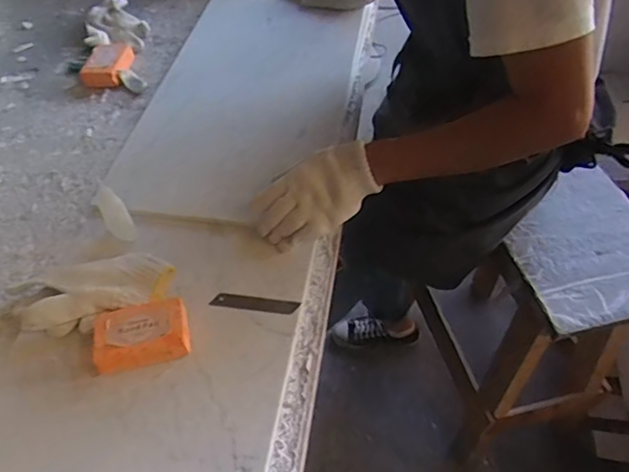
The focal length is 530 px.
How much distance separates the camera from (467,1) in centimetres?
49.2

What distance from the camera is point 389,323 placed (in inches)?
52.89

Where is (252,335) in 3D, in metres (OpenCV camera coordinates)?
(-0.067, 0.109, 0.575)

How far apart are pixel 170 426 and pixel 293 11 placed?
75.8cm

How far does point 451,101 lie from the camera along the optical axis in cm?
65.4

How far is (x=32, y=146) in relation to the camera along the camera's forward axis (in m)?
0.79

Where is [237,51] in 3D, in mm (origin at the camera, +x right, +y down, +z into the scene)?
(-135, -323, 924)

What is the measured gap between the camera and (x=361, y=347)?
140.1 cm

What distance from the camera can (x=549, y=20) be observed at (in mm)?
464

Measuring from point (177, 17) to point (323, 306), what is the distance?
675 millimetres

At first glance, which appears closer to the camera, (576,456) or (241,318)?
(241,318)

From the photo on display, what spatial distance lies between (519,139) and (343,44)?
0.45m

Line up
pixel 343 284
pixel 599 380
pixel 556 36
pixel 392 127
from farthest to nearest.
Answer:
pixel 599 380 → pixel 343 284 → pixel 392 127 → pixel 556 36

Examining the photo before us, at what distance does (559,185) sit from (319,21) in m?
0.51

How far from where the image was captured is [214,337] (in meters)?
0.57

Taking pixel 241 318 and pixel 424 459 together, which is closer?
pixel 241 318

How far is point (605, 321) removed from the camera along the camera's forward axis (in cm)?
76.4

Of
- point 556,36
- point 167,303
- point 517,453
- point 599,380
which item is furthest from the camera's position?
point 517,453

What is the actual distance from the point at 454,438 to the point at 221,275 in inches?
35.86

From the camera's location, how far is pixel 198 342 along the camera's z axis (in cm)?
56.8

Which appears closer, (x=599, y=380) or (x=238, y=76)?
(x=238, y=76)

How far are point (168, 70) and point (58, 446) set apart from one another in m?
0.61

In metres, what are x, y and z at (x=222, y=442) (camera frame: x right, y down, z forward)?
(-0.087, 0.195, 0.499)
